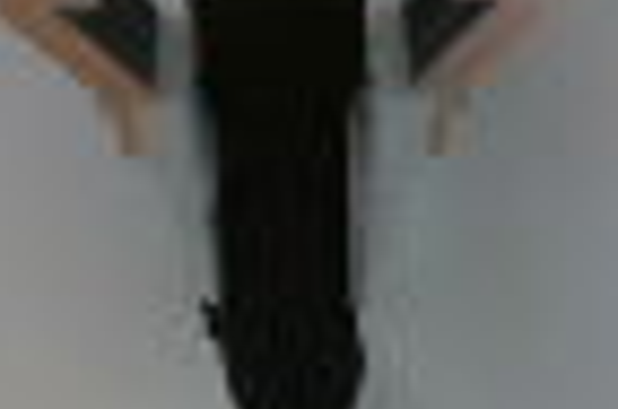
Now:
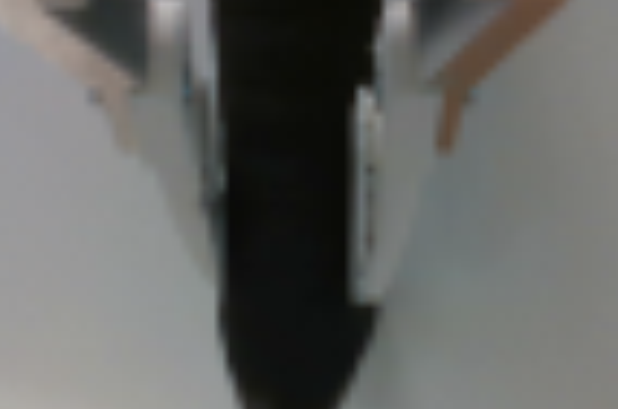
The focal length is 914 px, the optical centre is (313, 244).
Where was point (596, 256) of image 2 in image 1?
out of view
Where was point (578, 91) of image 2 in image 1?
out of view
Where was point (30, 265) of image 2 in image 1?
out of view
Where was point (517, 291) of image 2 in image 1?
out of view
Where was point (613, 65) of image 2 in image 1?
out of view
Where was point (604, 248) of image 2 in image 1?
out of view
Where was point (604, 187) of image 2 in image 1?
out of view
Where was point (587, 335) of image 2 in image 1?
out of view
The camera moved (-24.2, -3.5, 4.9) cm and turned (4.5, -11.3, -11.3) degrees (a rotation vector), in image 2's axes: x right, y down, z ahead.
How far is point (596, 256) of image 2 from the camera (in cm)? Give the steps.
Match in image 1: out of view, so can't triangulate
Depth by eye ≈ 28.5 cm
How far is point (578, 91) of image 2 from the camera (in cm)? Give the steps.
Match in image 1: out of view, so can't triangulate
Depth by eye ≈ 25.6 cm
